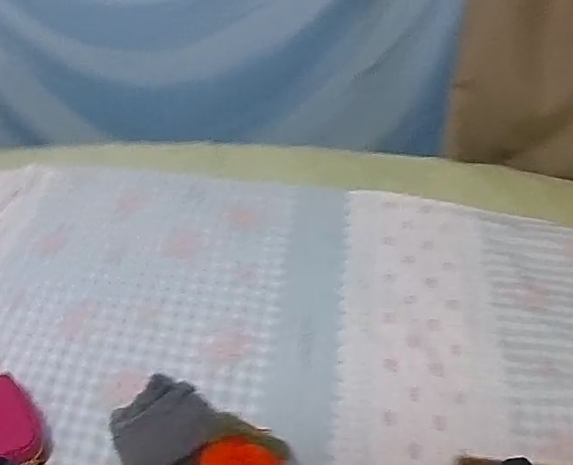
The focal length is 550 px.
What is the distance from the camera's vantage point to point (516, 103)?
70.4 centimetres

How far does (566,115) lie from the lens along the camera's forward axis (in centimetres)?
69.0

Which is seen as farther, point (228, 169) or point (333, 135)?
point (333, 135)

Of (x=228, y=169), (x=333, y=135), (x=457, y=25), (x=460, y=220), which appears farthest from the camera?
(x=333, y=135)

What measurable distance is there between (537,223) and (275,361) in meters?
0.39

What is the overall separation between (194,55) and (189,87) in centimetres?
6.1

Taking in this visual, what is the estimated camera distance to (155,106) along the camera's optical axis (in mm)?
948

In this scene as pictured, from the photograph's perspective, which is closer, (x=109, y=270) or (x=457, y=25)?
(x=109, y=270)

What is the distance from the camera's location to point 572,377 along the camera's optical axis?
473mm

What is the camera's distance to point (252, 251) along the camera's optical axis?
60.2 centimetres

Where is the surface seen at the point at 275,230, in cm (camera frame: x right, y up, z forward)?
(-1.2, 0.2, 62.9)

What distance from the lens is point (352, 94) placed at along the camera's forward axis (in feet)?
3.00

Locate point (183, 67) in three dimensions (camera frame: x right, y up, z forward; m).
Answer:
(-0.172, 0.288, 0.902)

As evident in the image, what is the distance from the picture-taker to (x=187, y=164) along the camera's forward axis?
745 millimetres

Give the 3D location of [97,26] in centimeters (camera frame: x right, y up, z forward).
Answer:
(-31.7, 36.7, 85.8)

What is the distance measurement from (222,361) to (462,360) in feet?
0.75

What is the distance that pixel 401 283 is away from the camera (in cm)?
56.7

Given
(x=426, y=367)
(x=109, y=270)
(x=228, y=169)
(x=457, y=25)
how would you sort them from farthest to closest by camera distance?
(x=457, y=25)
(x=228, y=169)
(x=109, y=270)
(x=426, y=367)

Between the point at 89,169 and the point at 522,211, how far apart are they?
59.3cm

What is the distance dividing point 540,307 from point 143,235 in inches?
17.94

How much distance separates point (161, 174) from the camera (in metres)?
0.71

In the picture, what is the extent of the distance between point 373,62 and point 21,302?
0.66 m

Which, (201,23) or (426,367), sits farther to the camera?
(201,23)
